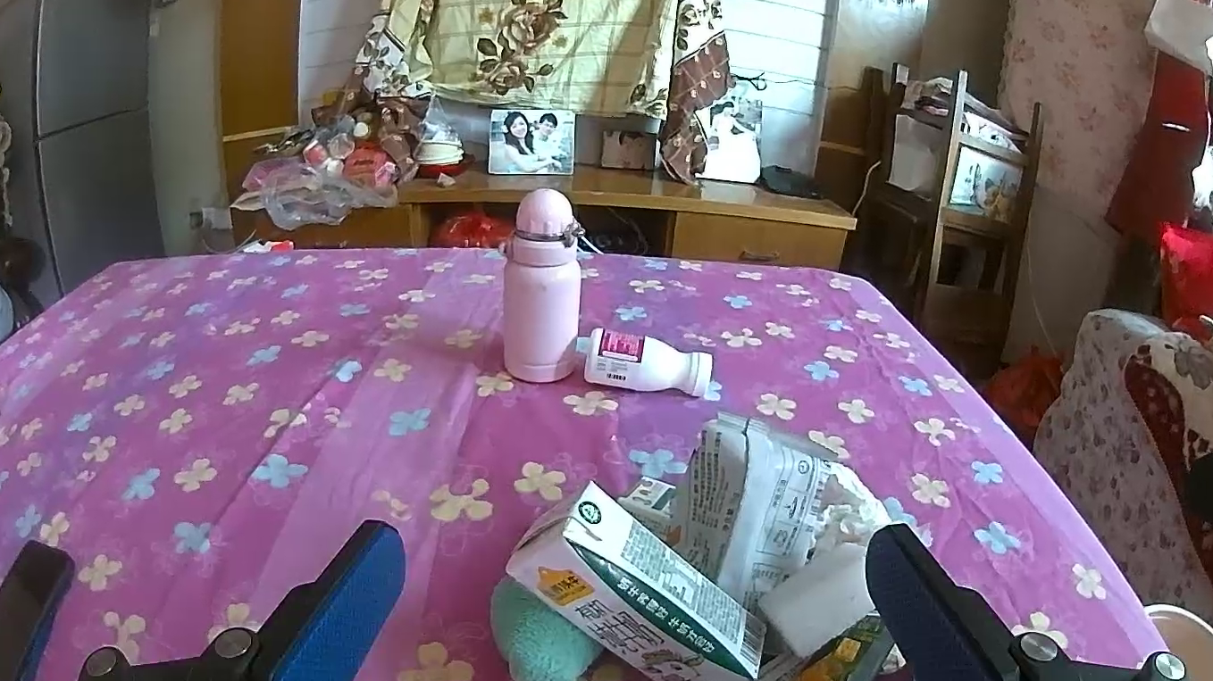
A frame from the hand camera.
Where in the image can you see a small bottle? (648, 364)
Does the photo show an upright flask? Yes
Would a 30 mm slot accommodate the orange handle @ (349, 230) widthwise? I'd need a view that shows the orange handle, and this one doesn't.
